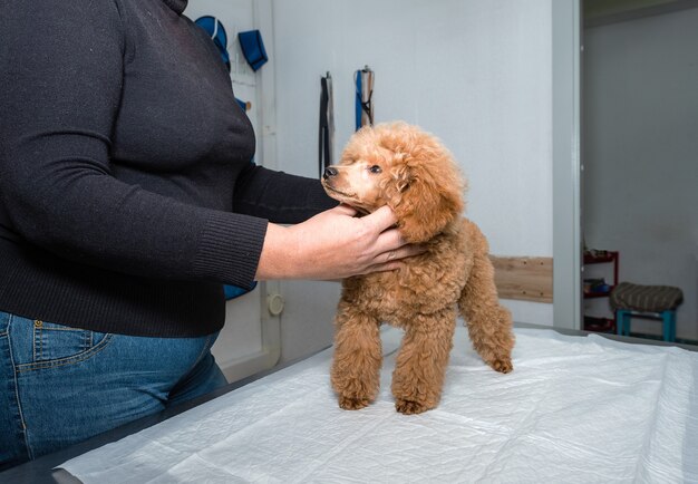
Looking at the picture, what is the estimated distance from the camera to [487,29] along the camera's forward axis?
1.76 metres

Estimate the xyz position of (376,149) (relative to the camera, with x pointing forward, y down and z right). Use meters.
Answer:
(0.83, -0.15, 0.05)

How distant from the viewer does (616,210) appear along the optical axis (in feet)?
11.6

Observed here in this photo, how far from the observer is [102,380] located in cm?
66

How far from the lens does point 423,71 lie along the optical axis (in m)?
1.95

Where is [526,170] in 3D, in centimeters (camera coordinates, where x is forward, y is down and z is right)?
(172, -25, 61)

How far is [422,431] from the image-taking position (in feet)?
2.51

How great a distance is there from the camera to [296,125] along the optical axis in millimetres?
2391

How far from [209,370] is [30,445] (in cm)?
32

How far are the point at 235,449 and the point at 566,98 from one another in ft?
4.77

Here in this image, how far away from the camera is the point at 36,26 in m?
0.52

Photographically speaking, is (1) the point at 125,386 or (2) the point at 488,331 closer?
(1) the point at 125,386

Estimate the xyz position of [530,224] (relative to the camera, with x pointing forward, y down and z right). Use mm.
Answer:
(1722, -60, 628)

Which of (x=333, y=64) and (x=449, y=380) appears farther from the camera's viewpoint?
(x=333, y=64)

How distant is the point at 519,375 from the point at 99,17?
92 cm

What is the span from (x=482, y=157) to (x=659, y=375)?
3.42 ft

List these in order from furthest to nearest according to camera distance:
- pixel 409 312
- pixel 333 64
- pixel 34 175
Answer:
1. pixel 333 64
2. pixel 409 312
3. pixel 34 175

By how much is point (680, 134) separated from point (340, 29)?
2.44 m

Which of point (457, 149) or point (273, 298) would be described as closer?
point (457, 149)

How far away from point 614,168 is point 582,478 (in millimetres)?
3380

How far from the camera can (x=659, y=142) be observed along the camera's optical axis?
10.9ft

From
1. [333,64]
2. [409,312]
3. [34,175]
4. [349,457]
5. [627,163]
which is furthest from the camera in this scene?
[627,163]

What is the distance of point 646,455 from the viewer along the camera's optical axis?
664 mm
